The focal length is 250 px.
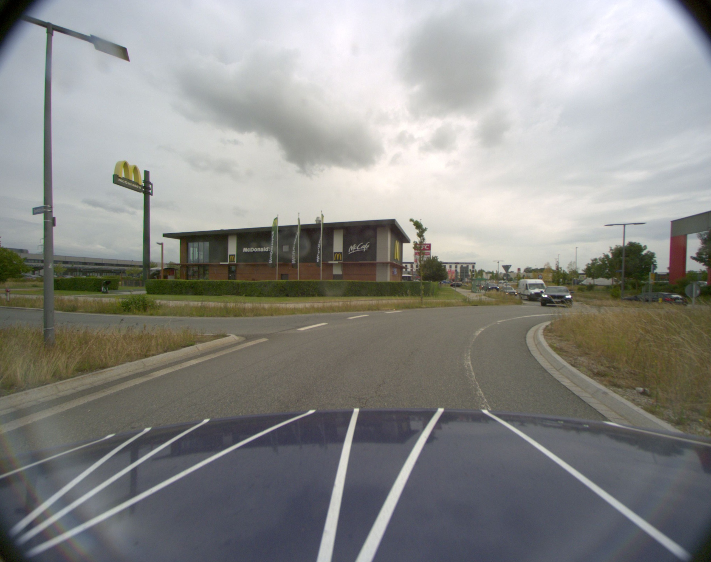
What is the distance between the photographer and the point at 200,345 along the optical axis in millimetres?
6027

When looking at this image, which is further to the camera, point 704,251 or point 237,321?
point 704,251

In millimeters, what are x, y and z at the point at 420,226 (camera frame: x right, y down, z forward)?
(4480, -3971, 17440)

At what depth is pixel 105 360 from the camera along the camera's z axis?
15.2 feet

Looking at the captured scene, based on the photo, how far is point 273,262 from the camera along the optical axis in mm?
33305

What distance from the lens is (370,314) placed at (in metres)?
12.8

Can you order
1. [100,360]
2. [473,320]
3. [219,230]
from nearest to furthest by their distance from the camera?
[100,360] < [473,320] < [219,230]

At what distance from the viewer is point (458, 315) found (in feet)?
41.9

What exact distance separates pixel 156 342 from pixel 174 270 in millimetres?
51239

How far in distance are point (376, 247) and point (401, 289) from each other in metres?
8.81

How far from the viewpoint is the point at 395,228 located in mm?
33349

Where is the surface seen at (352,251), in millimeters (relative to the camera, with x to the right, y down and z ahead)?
(-587, -4441, 34538)

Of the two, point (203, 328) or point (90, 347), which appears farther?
point (203, 328)

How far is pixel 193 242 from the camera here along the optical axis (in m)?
44.0

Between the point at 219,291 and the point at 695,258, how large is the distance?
50956 mm

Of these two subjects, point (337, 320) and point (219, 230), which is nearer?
point (337, 320)

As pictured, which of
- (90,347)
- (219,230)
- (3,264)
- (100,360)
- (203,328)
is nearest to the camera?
(100,360)

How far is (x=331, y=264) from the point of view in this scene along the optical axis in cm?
3558

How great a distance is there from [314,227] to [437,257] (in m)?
25.5

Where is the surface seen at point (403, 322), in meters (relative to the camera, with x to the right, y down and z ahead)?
(1.92, 1.58, 10.19)

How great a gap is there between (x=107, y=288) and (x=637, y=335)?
38883mm

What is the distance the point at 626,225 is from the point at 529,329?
21624mm

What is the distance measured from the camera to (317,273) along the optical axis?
36293 millimetres
